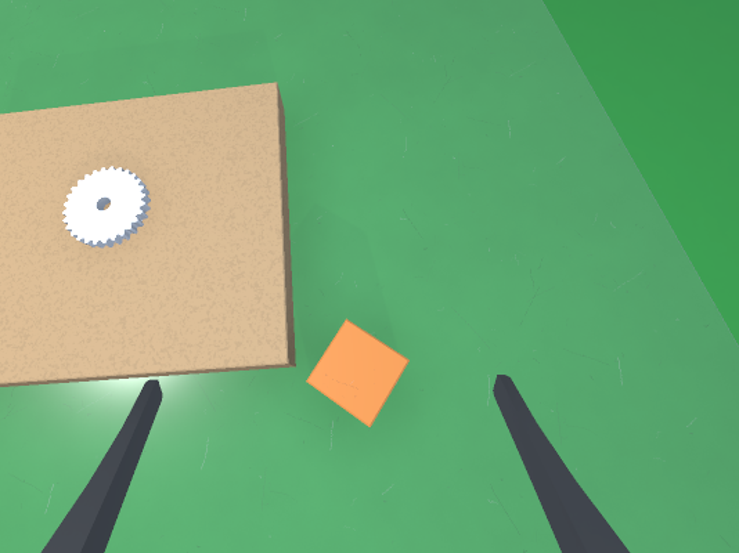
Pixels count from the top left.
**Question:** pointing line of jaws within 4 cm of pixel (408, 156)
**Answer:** No.

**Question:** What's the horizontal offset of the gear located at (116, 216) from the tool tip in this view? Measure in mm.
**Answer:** Looks like 125 mm to the left.

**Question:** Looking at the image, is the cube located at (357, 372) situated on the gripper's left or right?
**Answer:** Pretty sure it's right.

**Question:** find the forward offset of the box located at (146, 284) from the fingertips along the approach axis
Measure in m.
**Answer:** Around 0.119 m to go.

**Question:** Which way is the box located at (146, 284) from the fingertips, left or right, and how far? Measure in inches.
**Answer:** Looks like 4.1 in to the left.

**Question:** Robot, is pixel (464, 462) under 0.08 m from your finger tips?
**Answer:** No.

